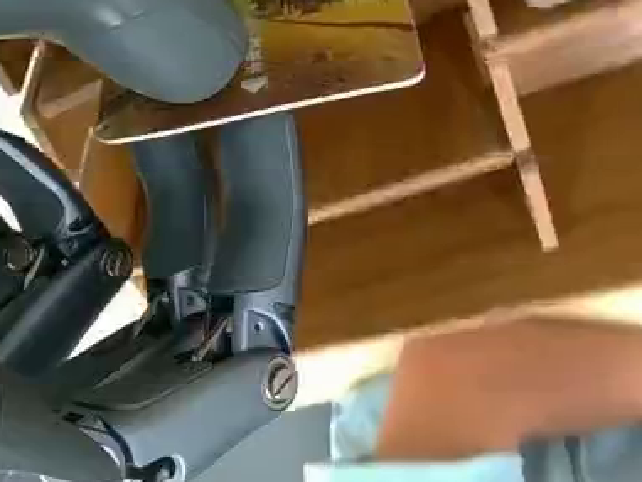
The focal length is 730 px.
Q1. Pixel (595, 219) is how far from pixel (617, 386)?
1: 14.6 cm
2: 54.1 cm
3: 35.0 cm
4: 22.6 cm
A1. 3

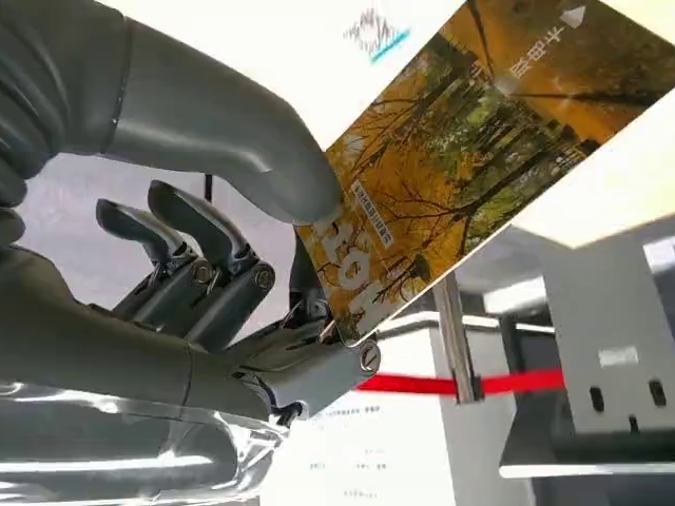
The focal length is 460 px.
Q2. Pixel (585, 484) is how far from pixel (367, 30)?
1: 1422.5 cm
2: 394.1 cm
3: 2702.7 cm
4: 748.7 cm
A2. 2

